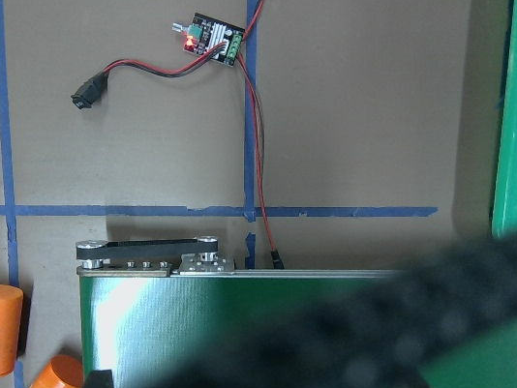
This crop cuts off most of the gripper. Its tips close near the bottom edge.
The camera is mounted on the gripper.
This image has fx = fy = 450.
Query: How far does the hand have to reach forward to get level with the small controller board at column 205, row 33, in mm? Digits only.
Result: 285
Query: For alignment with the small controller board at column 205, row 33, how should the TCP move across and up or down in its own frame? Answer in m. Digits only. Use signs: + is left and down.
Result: [+0.020, -0.199]
